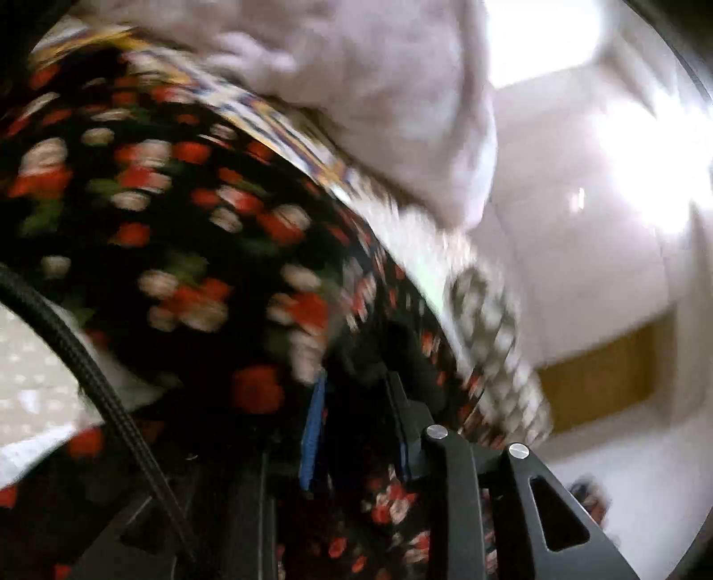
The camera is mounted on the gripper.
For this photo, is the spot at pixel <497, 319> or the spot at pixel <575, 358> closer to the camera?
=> the spot at pixel <497, 319>
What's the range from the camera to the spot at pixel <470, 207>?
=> 54.6 centimetres
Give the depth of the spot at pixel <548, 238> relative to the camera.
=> 152.1 centimetres
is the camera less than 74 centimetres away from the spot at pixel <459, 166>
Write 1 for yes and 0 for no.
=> 1
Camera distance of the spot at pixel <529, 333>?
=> 173.6 centimetres
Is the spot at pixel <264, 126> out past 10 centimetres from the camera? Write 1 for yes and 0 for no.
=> 1
